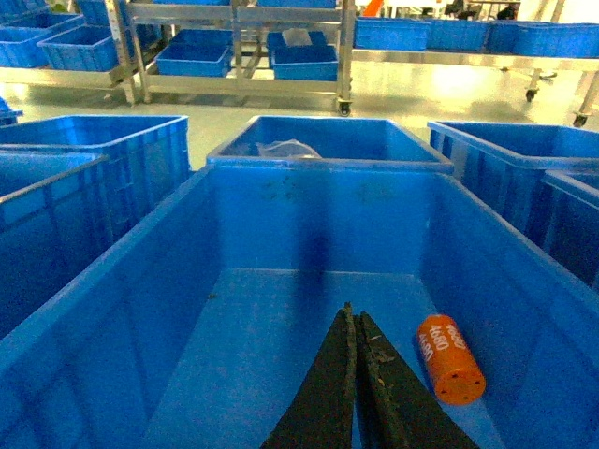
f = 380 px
Depth to the deep blue crate at [318, 215], please. Give it in millimetres. -> 516 millimetres.
Depth to point [479, 216], please. Give it in millimetres. -> 368 millimetres.
Depth to point [65, 335], please. Give it in millimetres. -> 199 millimetres.
Depth to point [547, 200], please. Give it in millimetres. -> 510 millimetres.
Depth to point [429, 435], please. Give it in millimetres. -> 61 millimetres.
